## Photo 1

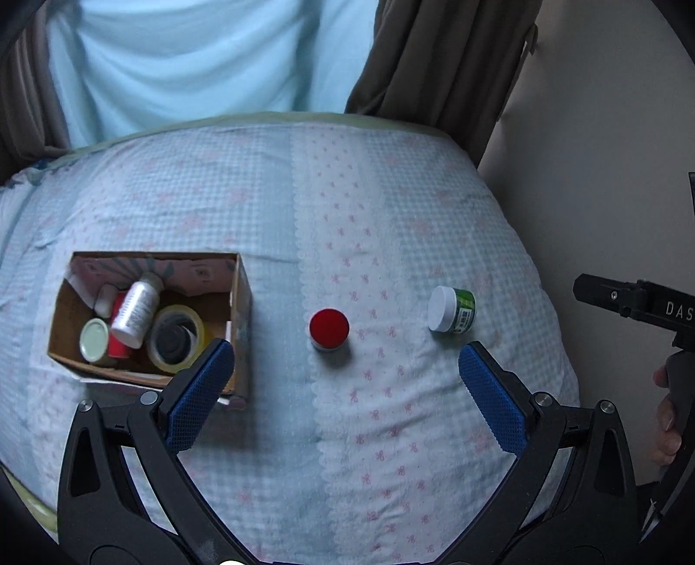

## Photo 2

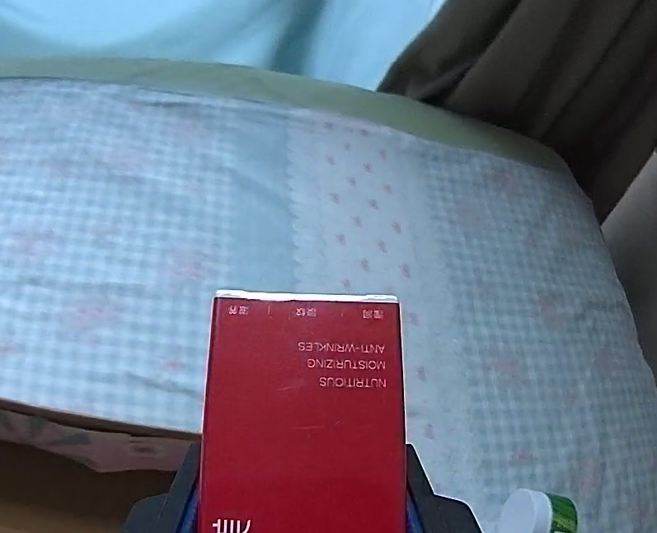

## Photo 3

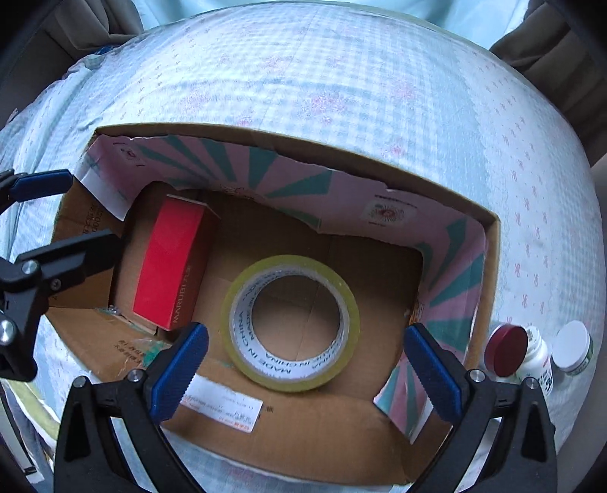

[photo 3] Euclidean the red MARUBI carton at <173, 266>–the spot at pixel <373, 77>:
30.3 cm
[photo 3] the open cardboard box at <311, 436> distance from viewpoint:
11.2 cm
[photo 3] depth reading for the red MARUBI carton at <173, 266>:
15.7 cm
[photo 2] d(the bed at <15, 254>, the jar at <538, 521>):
56.0 cm
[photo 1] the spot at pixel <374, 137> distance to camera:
63.0 cm
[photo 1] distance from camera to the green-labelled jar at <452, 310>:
35.0 cm
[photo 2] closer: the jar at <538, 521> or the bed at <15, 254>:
the jar
